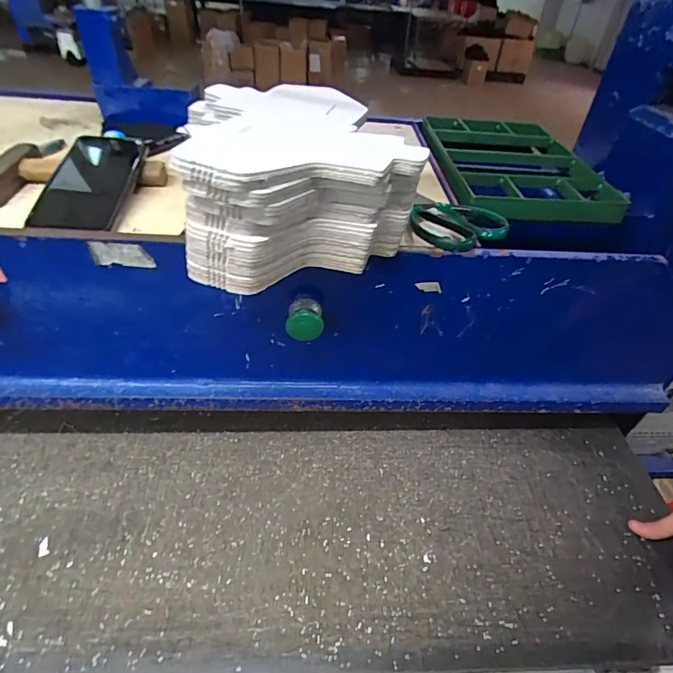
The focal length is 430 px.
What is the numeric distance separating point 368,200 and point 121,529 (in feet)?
1.516

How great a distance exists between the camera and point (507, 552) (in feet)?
1.571

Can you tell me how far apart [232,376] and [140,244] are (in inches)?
7.39

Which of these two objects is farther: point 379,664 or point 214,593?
point 214,593

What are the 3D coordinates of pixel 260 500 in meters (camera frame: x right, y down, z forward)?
(-0.093, 0.203, 0.531)

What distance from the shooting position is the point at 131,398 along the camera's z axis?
0.513m

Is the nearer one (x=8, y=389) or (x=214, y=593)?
(x=214, y=593)

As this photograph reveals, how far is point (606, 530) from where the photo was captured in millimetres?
494

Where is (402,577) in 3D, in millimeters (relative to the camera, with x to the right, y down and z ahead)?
(72, 264, 462)

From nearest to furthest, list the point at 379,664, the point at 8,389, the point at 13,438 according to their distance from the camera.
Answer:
the point at 379,664
the point at 8,389
the point at 13,438

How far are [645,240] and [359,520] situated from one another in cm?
52.7

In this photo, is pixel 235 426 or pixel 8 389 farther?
pixel 235 426

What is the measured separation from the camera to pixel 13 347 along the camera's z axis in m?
0.480

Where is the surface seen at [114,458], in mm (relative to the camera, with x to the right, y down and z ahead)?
(-289, 160, 570)

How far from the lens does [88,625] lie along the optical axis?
0.434 metres

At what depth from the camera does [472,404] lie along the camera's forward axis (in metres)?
0.539

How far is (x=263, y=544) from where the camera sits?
19.37 inches

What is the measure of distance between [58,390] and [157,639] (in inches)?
11.37

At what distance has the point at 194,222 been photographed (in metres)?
0.327

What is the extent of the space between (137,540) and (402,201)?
1.536 feet

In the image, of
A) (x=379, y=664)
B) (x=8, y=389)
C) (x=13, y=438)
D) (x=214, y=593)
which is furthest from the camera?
(x=13, y=438)

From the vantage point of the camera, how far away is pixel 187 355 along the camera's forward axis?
49.8 cm

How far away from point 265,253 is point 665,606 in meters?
0.541
